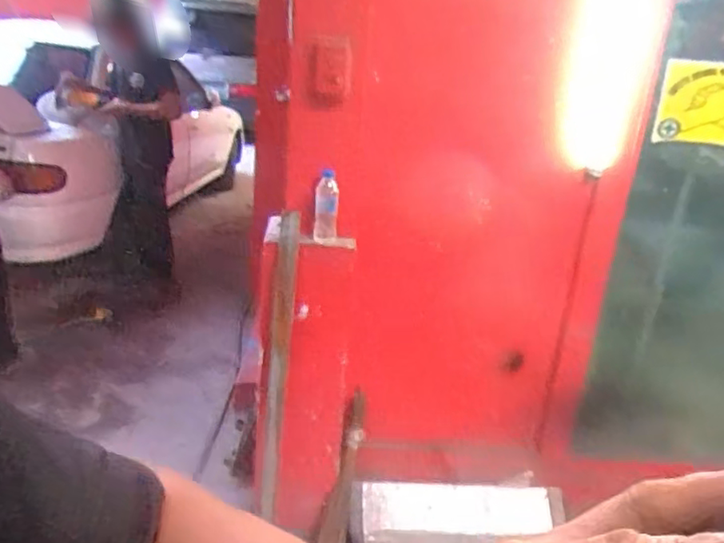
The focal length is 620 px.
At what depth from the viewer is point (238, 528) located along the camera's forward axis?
0.371 metres

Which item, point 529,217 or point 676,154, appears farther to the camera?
point 529,217

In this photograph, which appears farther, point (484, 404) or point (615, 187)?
point (484, 404)

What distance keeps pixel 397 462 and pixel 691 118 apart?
1235 mm

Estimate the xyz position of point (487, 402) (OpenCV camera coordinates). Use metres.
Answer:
(0.384, 0.401, 1.881)

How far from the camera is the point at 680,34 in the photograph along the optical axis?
6.224 feet

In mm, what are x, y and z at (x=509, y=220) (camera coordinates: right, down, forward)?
(439, -151, 1837)

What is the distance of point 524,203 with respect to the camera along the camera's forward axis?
1807 mm

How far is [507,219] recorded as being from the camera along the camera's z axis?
1842 millimetres

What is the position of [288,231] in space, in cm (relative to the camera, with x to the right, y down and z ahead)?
(-18.5, -10.1, 154.7)

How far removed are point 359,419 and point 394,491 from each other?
221mm

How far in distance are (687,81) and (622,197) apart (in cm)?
32.5

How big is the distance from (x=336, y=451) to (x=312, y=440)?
78mm

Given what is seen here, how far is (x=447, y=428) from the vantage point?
1928mm

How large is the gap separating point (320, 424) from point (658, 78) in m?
1.299

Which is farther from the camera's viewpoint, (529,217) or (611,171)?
(529,217)

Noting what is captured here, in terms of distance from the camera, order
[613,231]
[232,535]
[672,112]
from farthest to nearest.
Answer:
[613,231]
[672,112]
[232,535]

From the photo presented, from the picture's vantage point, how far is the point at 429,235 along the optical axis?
6.435 feet

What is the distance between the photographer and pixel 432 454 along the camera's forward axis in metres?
1.871

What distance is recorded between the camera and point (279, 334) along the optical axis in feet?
5.409

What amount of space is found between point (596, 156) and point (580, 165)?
0.048 meters

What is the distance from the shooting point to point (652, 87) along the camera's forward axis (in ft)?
4.971

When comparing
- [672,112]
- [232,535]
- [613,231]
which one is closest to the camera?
[232,535]
